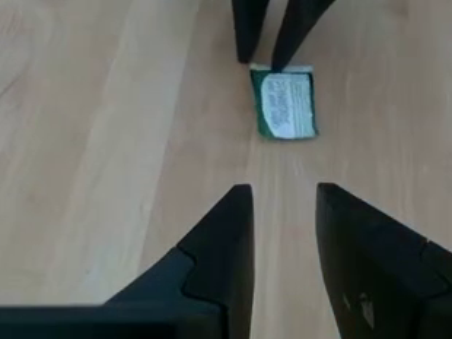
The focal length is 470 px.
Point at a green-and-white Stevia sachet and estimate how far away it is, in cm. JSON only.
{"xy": [283, 89], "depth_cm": 28.1}
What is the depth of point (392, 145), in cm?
27.0
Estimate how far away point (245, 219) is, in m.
0.09
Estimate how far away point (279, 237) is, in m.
0.25
